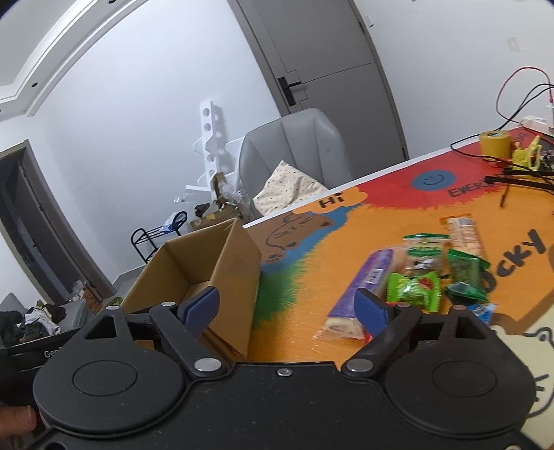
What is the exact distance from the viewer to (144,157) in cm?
193.2

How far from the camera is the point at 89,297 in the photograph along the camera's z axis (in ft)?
7.220

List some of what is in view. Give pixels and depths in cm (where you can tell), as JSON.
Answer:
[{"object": "yellow tape roll", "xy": [495, 144], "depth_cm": 37.9}, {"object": "orange bar", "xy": [462, 232], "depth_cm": 26.9}, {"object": "long purple packet", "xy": [364, 287]}]

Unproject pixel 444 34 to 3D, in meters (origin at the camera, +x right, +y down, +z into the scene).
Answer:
(0.718, -0.870, 0.740)

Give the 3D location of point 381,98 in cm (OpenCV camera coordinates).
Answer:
(76.1, -101.9, 175.0)

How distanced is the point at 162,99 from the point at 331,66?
1339mm

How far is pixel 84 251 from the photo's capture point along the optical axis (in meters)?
2.179

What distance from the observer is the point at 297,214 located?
55.9cm

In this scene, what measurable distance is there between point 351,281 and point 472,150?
481 mm

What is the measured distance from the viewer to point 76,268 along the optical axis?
219.9 cm

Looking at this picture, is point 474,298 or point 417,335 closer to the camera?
point 417,335

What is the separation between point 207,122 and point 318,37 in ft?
3.468

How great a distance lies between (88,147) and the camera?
184.2cm

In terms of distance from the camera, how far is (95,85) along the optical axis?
1.579 metres

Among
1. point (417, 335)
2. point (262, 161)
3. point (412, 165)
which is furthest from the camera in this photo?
point (262, 161)

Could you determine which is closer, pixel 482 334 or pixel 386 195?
pixel 482 334

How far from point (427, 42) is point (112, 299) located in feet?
11.293

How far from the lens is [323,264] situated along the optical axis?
0.380m
